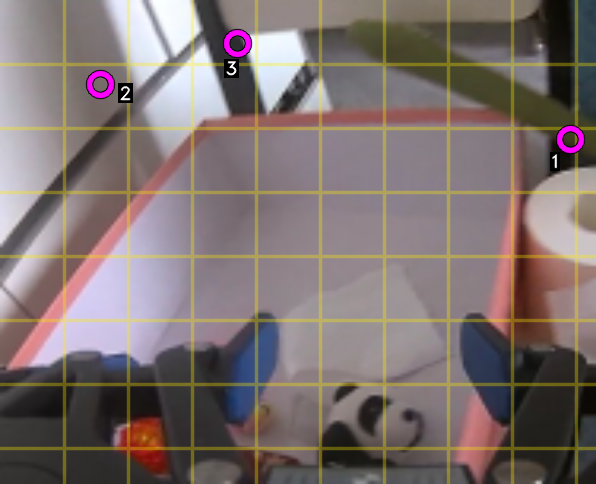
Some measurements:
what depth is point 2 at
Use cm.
54.0 centimeters
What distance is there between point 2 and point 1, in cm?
47.9 centimeters
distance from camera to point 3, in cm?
49.2 centimeters
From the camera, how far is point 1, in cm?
32.2 centimeters
